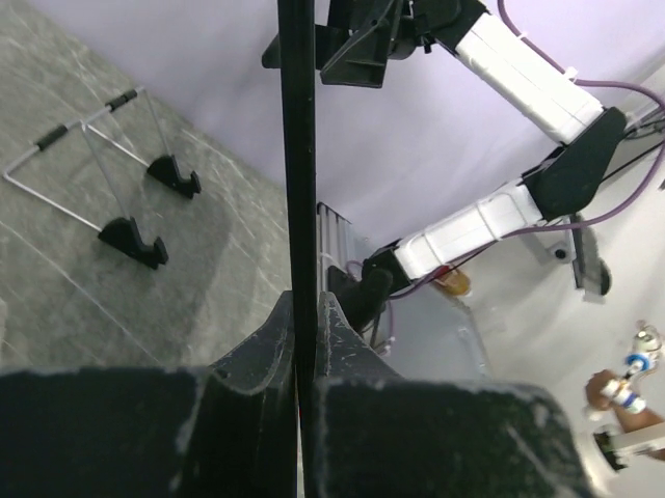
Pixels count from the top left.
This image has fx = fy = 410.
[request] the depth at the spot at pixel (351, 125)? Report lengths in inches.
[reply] Somewhere near 30.3 in.
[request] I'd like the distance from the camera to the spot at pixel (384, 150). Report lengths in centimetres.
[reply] It's roughly 81.1 cm from the lens.
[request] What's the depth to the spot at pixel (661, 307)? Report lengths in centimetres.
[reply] The depth is 126.1 cm.
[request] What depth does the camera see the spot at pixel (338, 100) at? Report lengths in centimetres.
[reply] The spot at pixel (338, 100) sits about 73.6 cm away.
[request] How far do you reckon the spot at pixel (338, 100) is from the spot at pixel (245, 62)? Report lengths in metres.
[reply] They're about 0.172 m apart.
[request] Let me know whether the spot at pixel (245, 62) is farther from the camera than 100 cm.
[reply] No.
